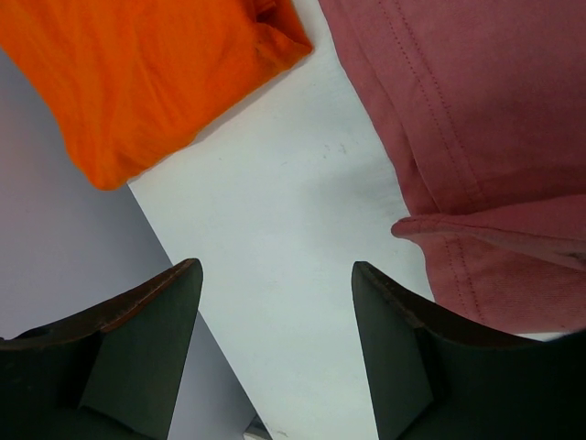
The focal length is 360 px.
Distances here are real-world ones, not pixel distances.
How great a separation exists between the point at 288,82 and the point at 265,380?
0.306 metres

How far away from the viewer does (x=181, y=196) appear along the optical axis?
302 mm

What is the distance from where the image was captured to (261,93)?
206 millimetres

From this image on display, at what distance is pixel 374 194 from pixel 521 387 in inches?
5.98

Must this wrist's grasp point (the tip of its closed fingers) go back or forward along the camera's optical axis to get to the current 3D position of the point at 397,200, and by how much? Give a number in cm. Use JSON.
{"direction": "forward", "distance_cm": 3.9}

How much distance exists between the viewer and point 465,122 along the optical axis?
0.148 metres

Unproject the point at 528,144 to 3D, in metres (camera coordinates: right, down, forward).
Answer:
(0.094, -0.032, 0.139)

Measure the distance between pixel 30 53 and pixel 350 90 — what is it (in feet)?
0.888

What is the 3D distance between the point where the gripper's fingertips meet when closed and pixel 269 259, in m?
0.126

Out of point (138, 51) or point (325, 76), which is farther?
point (138, 51)

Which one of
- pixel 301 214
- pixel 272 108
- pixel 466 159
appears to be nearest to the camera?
pixel 466 159

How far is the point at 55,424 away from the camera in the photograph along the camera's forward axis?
0.203 ft

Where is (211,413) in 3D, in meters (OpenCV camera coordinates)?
(-0.098, 0.235, 0.443)

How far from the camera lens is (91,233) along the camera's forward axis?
36.4 cm

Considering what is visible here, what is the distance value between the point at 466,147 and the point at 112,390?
15.3 cm

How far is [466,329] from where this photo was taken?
7.6 cm

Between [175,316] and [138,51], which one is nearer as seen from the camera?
[175,316]

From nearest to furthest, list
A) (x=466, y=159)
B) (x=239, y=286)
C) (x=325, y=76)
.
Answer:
1. (x=466, y=159)
2. (x=325, y=76)
3. (x=239, y=286)

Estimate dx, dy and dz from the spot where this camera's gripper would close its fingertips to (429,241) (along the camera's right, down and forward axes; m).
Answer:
(0.075, -0.009, 0.027)

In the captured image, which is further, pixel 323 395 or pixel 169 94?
pixel 323 395

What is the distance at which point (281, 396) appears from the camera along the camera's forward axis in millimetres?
373

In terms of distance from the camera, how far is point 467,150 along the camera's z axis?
0.499 feet

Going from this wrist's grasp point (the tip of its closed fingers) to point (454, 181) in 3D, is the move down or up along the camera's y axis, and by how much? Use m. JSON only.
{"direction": "up", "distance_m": 0.037}

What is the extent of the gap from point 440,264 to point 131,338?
0.471 feet

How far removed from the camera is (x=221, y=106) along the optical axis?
0.194 metres

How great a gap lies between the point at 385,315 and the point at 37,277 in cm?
34.6

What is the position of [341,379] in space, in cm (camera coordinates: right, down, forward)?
(4.3, 12.7, 29.5)
